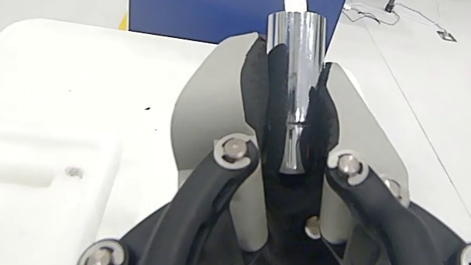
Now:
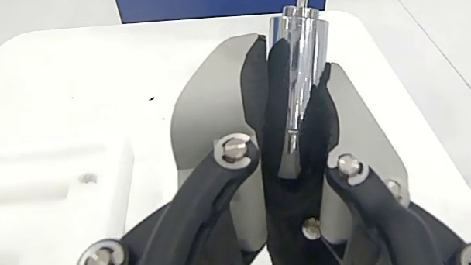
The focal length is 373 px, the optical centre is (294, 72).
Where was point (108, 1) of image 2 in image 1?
[115, 3]
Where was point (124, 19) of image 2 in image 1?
[131, 27]
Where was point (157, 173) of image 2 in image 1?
[136, 184]
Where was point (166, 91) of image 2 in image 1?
[162, 104]
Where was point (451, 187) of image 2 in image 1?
hidden
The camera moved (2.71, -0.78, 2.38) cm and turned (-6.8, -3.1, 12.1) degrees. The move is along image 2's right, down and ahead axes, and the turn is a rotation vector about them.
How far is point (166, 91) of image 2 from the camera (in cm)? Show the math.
Match in image 1: (162, 104)
Lens distortion: small
Corrected for the turn = (162, 104) rotated by (6.8, 3.1, -12.1) degrees = (190, 84)
Disparity in x = 190 - 166 = 24 px
Pixels from centre = 190 - 294 = -104 px
Depth = (focal length * move right - pixels from centre * move ahead) / disparity = (373 * 2.71 - (-104) * 2.38) / 24 = (1010.83 - (-247.52)) / 24 = 1258.35 / 24 = 52.4 cm
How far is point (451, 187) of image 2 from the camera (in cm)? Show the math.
Match in image 1: hidden, so can't triangulate
Estimated depth: about 41.9 cm
